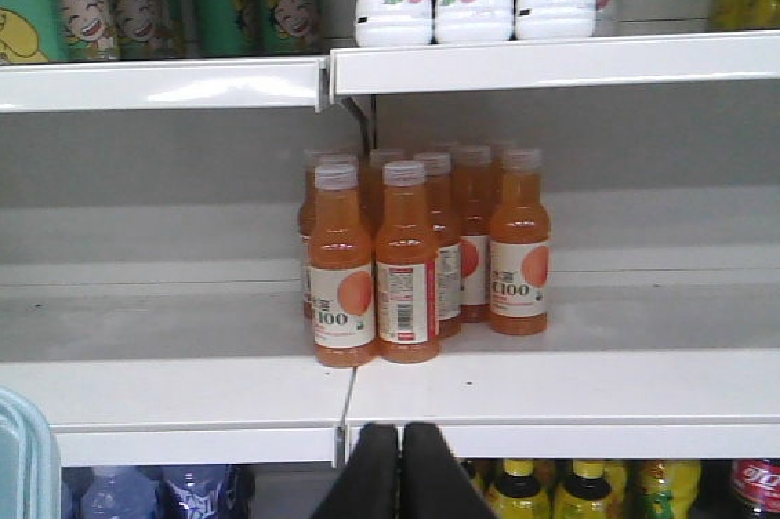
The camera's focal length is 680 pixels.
Question: What's the approach distance from the fingertips to the basket seen at (2, 435)?
Options: 195 mm | 73 mm | 318 mm | 119 mm
Answer: 195 mm

Question: Operator check: the basket seen at (2, 435) left or right of TCP?
Options: right | left
Answer: left

